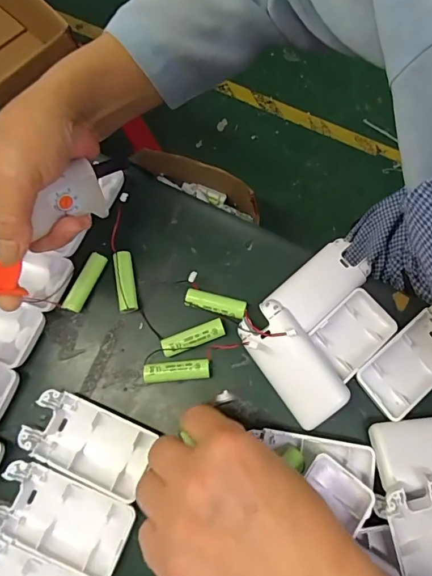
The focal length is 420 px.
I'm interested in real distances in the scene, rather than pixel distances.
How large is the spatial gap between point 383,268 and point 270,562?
30.4 centimetres

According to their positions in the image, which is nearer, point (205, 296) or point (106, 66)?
point (106, 66)

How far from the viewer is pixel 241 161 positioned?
3.957 ft

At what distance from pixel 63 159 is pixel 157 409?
0.641ft

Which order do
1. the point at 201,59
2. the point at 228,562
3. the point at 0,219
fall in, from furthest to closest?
the point at 201,59
the point at 0,219
the point at 228,562

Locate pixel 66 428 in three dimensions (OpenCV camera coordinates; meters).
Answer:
(-0.108, 0.100, 0.350)

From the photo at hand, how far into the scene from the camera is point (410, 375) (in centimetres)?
33.4

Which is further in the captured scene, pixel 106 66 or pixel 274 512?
pixel 106 66

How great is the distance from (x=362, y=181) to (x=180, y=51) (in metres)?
0.970

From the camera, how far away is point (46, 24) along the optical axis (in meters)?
0.669

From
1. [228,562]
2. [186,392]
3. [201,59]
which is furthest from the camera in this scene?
[186,392]

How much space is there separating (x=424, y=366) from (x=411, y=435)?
0.055 m

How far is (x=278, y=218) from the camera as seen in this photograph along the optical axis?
1158 millimetres

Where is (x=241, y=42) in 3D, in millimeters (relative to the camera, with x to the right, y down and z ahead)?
(20, -195, 312)

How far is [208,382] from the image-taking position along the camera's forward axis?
0.351m

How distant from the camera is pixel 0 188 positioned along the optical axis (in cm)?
26.7

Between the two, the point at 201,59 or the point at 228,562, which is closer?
the point at 228,562

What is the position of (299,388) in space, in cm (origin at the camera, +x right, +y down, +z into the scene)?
(6.4, 7.3, 32.7)

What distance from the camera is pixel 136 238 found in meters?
0.380

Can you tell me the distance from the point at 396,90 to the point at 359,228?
9.71 inches

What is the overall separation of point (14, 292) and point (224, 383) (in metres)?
0.167

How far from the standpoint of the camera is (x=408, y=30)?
8.62 inches

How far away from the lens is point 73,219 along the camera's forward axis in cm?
30.2
